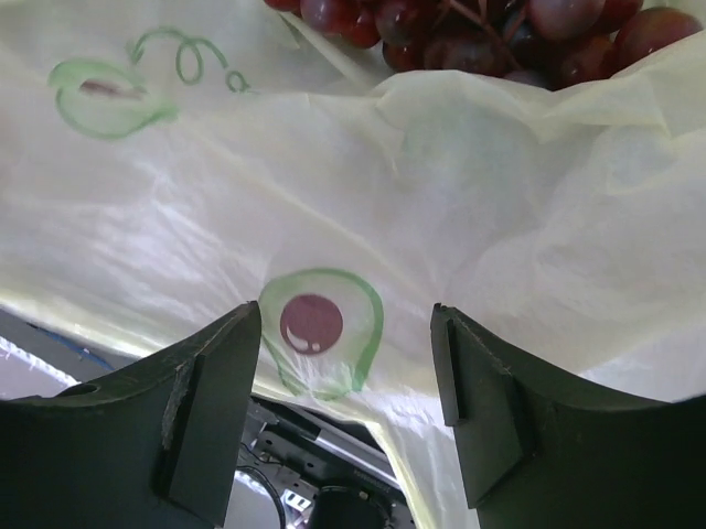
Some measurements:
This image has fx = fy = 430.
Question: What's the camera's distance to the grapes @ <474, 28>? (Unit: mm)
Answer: Approx. 151 mm

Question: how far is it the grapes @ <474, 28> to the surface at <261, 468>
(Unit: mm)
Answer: Approx. 387 mm

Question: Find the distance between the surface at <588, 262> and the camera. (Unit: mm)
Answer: Approx. 151 mm

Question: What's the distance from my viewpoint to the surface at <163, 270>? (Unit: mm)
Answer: Approx. 164 mm

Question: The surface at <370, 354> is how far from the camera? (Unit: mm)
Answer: Approx. 165 mm

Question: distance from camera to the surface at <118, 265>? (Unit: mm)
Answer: Approx. 165 mm

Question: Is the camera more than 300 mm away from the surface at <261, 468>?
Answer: Yep

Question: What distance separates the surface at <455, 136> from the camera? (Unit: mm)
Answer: Approx. 149 mm

